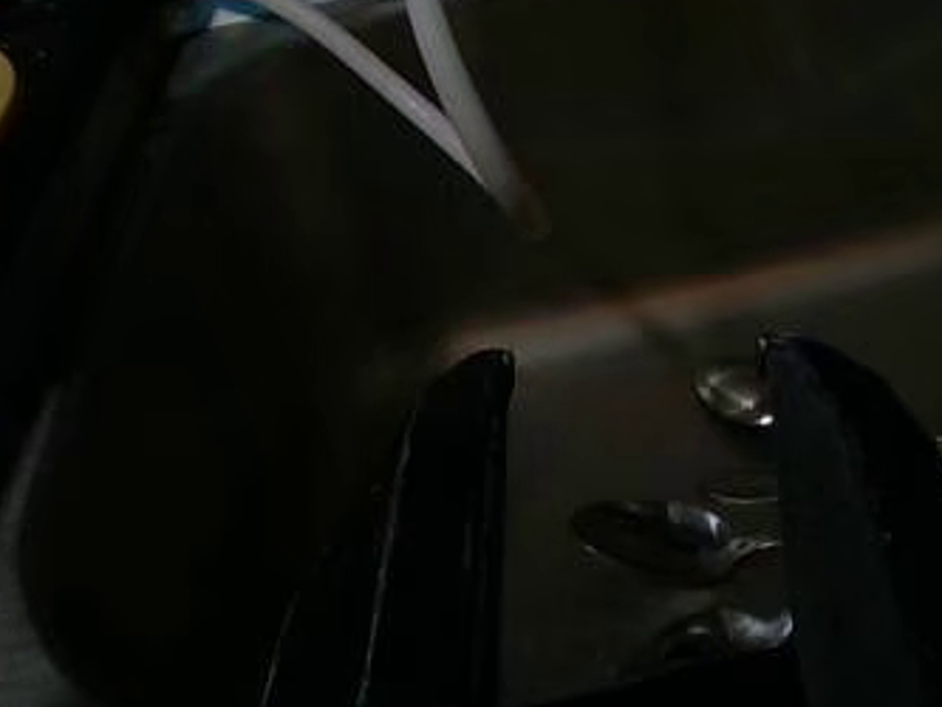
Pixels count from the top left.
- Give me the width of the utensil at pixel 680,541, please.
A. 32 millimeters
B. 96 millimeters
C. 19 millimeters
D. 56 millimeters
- A
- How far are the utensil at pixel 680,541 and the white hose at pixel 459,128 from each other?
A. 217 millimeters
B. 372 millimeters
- A
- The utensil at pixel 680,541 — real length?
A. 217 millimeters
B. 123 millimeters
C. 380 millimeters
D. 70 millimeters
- D
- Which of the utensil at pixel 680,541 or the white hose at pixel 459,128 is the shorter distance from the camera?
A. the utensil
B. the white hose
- B
